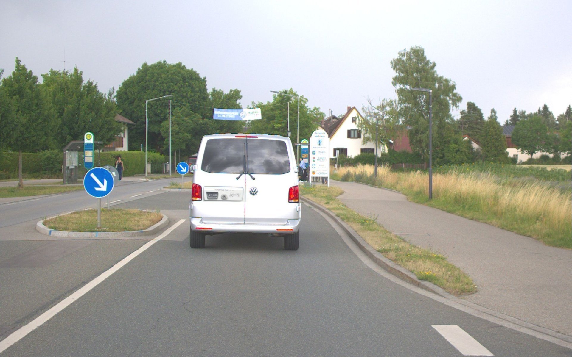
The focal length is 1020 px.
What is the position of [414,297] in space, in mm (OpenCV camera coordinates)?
(1493, 1400, 11698)

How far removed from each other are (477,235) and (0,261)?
416 inches

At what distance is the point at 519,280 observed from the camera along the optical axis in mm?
13292

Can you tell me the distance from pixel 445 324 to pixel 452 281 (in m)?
2.85

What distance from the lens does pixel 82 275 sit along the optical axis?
12.9m

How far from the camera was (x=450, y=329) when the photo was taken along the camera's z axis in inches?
372

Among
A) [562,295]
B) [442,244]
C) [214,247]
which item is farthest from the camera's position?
[442,244]

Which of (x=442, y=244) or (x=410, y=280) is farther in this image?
(x=442, y=244)

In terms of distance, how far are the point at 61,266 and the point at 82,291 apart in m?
2.88

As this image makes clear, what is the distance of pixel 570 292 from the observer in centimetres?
1223

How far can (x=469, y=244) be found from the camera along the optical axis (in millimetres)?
18741

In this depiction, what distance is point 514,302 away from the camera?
37.2 feet

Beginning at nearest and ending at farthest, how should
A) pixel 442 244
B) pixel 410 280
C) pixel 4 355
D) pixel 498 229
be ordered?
pixel 4 355 → pixel 410 280 → pixel 442 244 → pixel 498 229

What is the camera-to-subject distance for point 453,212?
100 feet

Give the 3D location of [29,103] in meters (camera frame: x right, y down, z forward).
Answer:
(-13.38, -3.74, 53.73)

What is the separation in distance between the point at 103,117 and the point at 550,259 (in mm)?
50551

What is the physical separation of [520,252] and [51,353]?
37.2ft

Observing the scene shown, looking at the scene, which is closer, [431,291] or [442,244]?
[431,291]

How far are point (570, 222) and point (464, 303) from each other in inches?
416

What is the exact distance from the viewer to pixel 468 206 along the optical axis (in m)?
31.8

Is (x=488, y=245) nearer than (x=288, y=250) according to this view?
No

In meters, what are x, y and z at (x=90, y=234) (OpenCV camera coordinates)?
(-3.68, 1.13, 19.35)

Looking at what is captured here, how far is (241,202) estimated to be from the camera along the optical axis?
1634 cm
